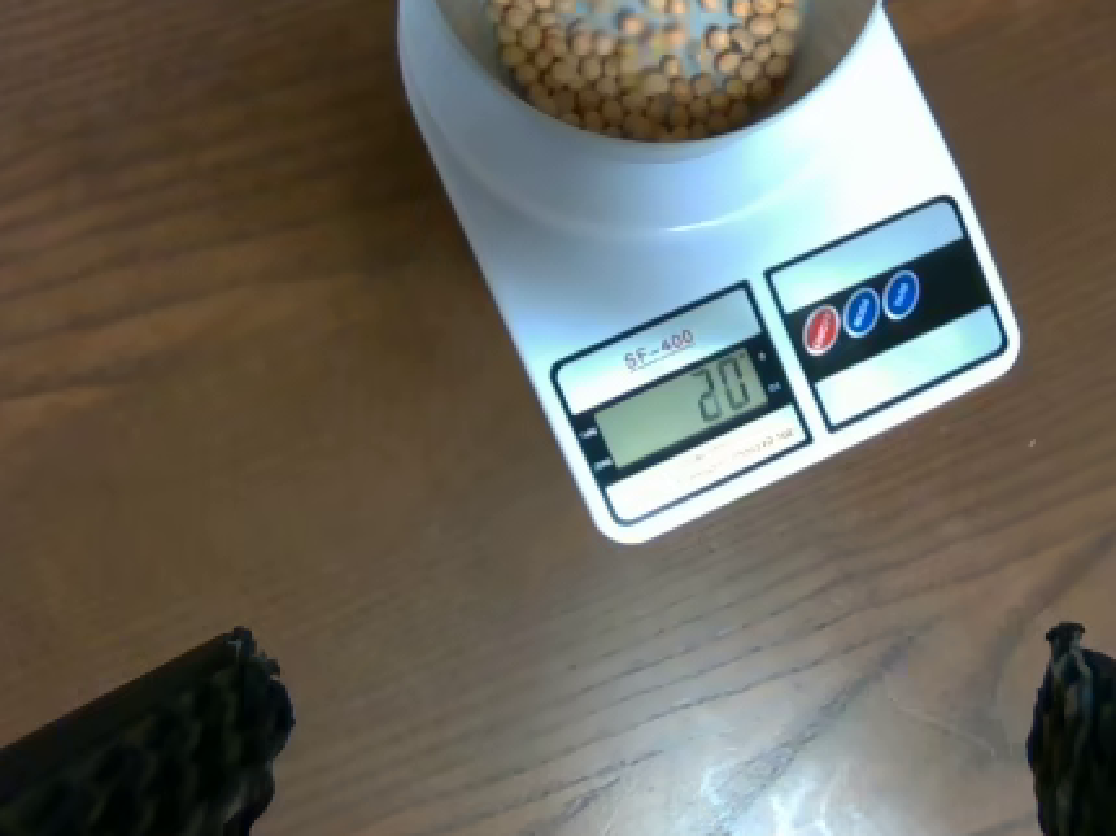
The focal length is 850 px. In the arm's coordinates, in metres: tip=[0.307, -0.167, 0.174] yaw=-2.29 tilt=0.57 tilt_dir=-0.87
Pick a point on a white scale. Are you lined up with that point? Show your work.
White scale: at (748, 292)
Where the gripper would land: (608, 558)
Gap right in the image ≈ 0.042 m
Gap up in the image ≈ 0.084 m
Image right, in the arm's axes = (cos(yaw), sin(yaw)) = (cos(-2.29), sin(-2.29)) = (-0.659, -0.752)
Image up, in the arm's axes = (-sin(yaw), cos(yaw)) = (0.752, -0.659)
Move = gap right × image right + gap up × image up = 0.042 × (-0.659, -0.752) + 0.084 × (0.752, -0.659) = (0.035, -0.087) m
Goal = tip + move = (0.307, -0.167) + (0.035, -0.087) = (0.342, -0.254) m
Length of the move = √(0.035² + (-0.087)²) = 0.094 m
Lined up (within 0.02 m)? 0.094 ≥ 0.02, so no
